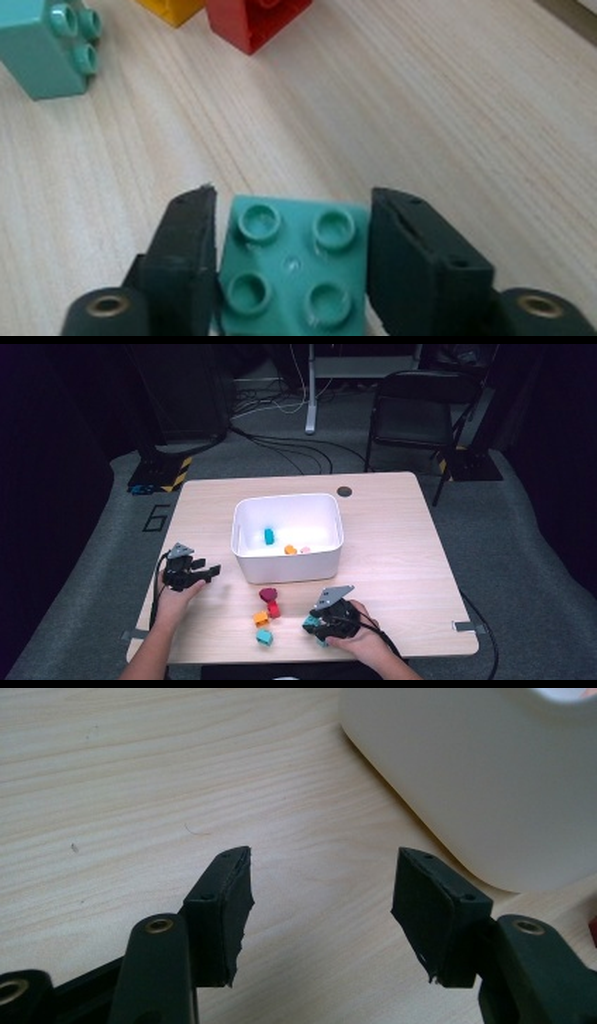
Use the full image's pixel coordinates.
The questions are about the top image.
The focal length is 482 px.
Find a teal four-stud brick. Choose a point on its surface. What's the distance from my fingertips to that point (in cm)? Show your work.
Where the fingertips would meet: at (289, 222), depth ~ 11.2 cm
Teal four-stud brick: at (294, 272), depth ~ 9.3 cm
Ahead = object depth - fingertip depth = 9.3 - 11.2 = -1.9 cm
Right of the fingertips ~ 0.0 cm
Down from the fingertips ~ 0.9 cm
Total distance = sqrt(ahead**2 + right**2 + down**2) = sqrt((-1.9)**2 + 0.0**2 + 0.9**2) = 2.1 cm
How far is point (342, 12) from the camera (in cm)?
16.2
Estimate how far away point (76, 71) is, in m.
0.150
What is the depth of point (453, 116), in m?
0.139
